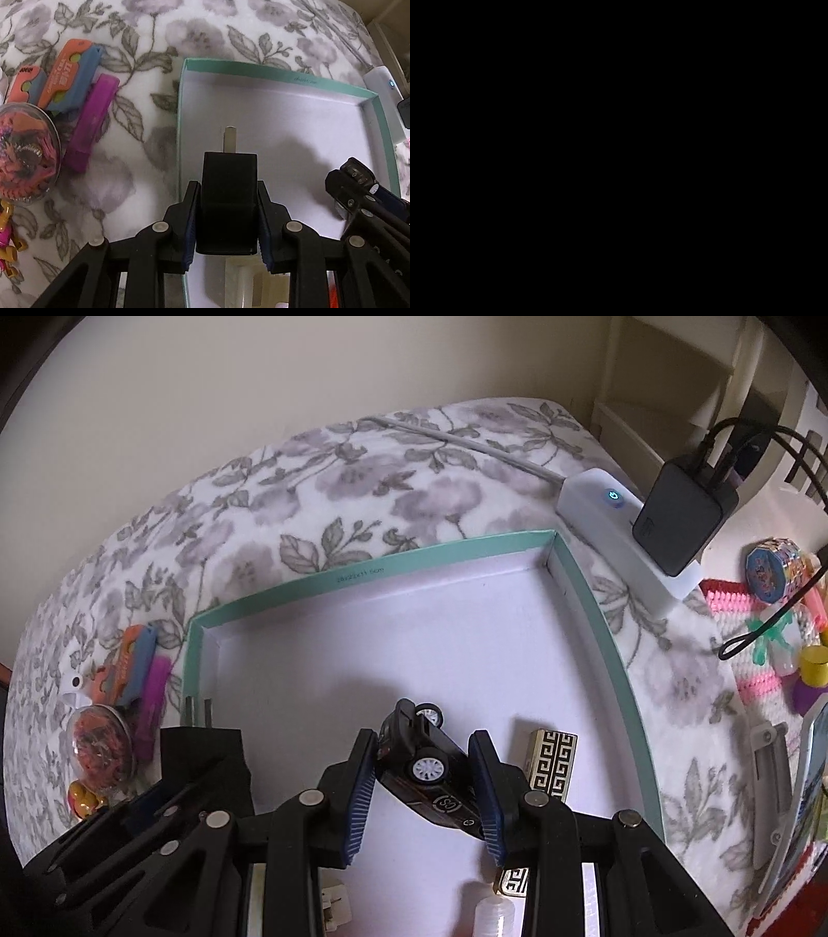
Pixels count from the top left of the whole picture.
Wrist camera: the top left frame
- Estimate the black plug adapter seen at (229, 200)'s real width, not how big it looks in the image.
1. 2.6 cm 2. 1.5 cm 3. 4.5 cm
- 1
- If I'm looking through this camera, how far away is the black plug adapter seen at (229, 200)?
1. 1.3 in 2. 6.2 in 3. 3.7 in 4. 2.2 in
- 3
